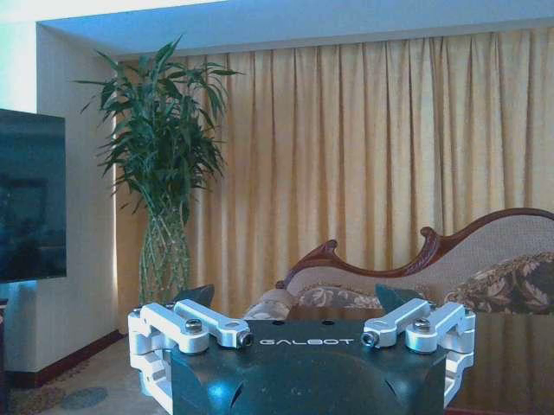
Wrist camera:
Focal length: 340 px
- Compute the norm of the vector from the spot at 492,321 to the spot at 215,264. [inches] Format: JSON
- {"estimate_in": 84.3}
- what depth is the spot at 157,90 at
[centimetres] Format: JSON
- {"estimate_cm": 207.1}
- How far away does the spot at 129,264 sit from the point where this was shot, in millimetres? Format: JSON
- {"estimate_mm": 2766}
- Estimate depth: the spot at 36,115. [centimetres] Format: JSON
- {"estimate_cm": 188.2}
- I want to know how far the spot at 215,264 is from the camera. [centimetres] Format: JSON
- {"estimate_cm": 266.0}
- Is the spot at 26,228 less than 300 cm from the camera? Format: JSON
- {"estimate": true}
